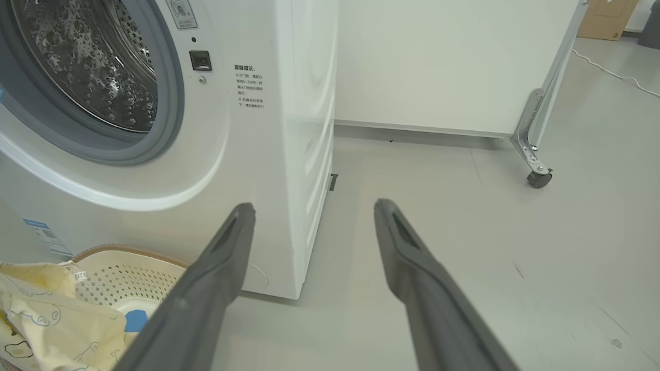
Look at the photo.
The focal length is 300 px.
Range to point [581, 129]? Use millimeters. Answer in a sentence. -> Looking through the camera, point [581, 129] is about 1187 mm away.
What depth does the camera see the caster @ [539, 179] at? Use millimeters. Answer in a sentence. -> Relative to the camera, the caster @ [539, 179] sits at a depth of 918 mm.
Between point [42, 143] and point [624, 335], what's closest to the camera? Answer in a sentence. -> Looking at point [42, 143] and point [624, 335], what sits nearer the lens is point [42, 143].
distance from camera to point [206, 106]? Use millimeters. Answer in a sentence. -> From the lens, point [206, 106] is about 364 mm away.
For this image, is point [455, 308] less than 100 mm away from the camera? True or false? -> true
